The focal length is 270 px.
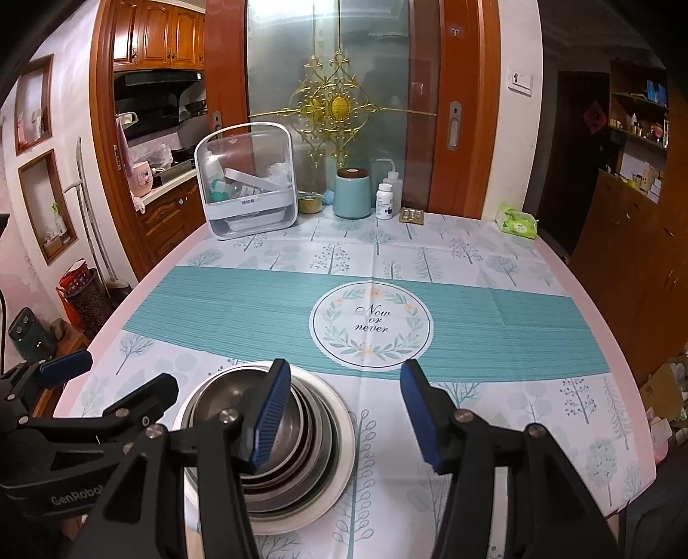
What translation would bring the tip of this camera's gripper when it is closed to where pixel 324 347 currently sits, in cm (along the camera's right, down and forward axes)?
(-3.1, 4.0, 25.6)

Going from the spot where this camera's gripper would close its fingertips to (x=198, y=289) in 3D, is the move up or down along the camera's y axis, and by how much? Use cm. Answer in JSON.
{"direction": "up", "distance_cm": 5.1}

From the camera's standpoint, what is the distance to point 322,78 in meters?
0.59

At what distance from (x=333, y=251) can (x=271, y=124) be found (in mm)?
366

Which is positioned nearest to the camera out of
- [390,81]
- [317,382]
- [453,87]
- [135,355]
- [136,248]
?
[317,382]

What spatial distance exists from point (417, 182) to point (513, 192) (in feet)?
1.10

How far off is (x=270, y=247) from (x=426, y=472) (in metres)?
0.56

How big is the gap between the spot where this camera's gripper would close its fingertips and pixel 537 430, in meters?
0.09

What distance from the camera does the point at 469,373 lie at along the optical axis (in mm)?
342

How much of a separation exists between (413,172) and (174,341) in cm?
80.0

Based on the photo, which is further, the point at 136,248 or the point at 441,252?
the point at 136,248

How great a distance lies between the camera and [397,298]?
472 millimetres

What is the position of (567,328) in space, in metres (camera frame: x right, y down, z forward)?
(0.457, 0.066, 0.393)

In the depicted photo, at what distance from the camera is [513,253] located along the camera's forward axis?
1.995ft

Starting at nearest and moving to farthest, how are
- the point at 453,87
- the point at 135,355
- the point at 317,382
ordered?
1. the point at 317,382
2. the point at 135,355
3. the point at 453,87

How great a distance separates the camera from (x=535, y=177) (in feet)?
7.65

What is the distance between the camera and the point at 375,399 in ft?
1.04

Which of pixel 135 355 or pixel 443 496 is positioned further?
pixel 135 355

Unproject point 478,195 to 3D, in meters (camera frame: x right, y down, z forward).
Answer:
(0.435, -0.328, 0.736)

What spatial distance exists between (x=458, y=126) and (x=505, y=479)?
84.9cm

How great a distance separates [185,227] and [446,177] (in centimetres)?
162.0

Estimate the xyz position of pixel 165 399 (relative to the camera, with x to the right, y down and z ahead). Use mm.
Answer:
(-94, 54, 107)

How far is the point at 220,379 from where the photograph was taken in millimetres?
233

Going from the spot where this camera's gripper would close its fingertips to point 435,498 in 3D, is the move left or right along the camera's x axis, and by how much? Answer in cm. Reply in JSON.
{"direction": "right", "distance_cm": 9.9}

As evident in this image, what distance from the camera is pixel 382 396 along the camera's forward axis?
0.32m

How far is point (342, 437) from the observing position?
261 mm
